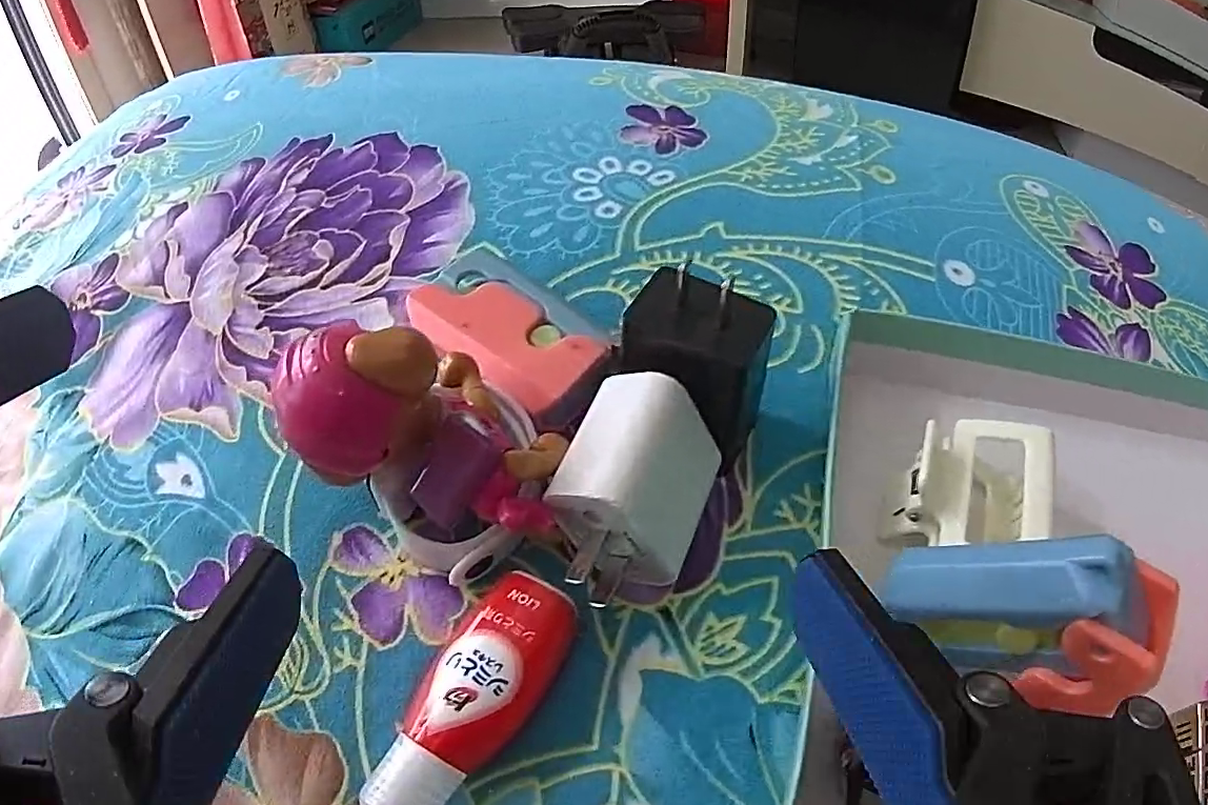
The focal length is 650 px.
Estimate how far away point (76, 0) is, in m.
0.96
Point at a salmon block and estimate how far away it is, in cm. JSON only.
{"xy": [501, 337], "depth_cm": 20.9}
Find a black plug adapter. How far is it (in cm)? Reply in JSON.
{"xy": [700, 337], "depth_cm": 16.8}
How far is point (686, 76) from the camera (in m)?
0.34
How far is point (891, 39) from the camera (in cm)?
93.2
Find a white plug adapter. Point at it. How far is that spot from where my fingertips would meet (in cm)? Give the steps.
Where the fingertips would meet: pixel (545, 555), depth ≈ 12.9 cm
White plug adapter: pixel (638, 476), depth ≈ 15.2 cm
Forward = object depth - fingertip depth = 15.2 - 12.9 = 2.3 cm
Right of the fingertips ≈ 2.2 cm
Down from the fingertips ≈ -1.3 cm
Distance = √(forward² + right² + down²) = √(2.3² + 2.2² + (-1.3)²) = 3.4 cm
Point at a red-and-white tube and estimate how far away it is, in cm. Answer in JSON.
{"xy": [480, 696], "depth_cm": 14.0}
